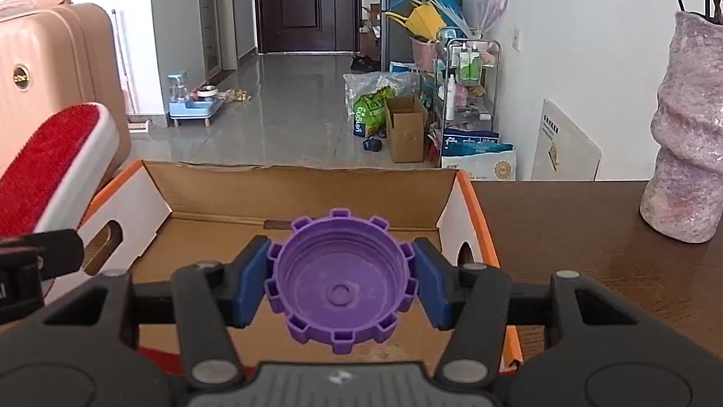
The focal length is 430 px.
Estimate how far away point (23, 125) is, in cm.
36.9
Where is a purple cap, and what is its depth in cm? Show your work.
Pixel: (342, 281)
Endpoints: (268, 263), (412, 298)
Apparent size = √((412 - 268)² + (298 - 263)²) = 148 px
Actual size ≈ 4.5 cm
Distance from the camera = focal length × actual size / apparent size = 430 × 4.5 / 148 = 13.1 cm
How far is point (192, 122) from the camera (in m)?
2.85
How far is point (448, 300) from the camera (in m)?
0.10
